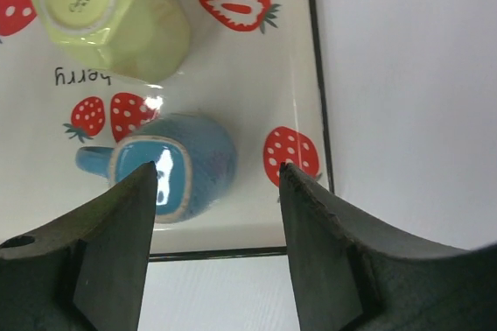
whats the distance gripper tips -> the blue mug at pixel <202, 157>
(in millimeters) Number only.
86

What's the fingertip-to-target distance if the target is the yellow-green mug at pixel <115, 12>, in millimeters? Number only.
118

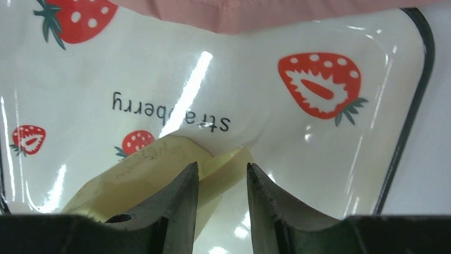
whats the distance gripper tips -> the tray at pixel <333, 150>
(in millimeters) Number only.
97

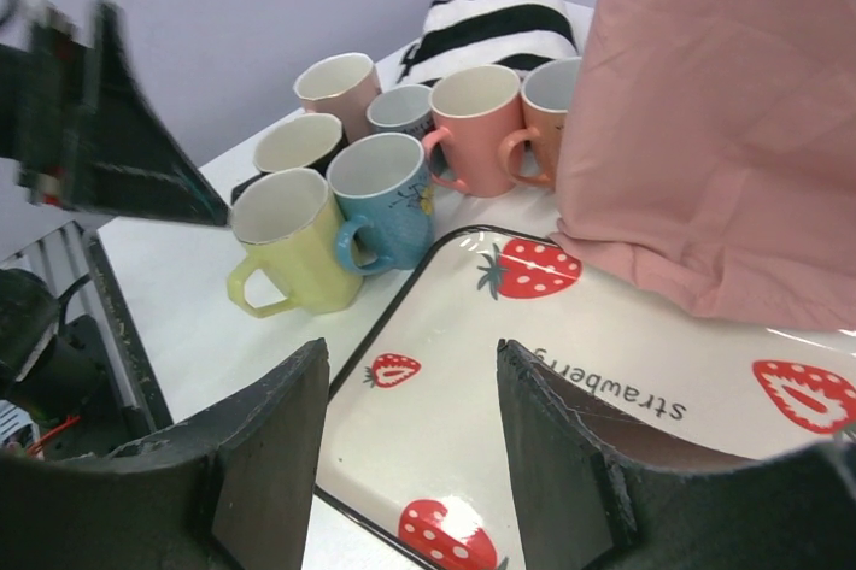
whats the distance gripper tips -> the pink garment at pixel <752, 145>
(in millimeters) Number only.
330

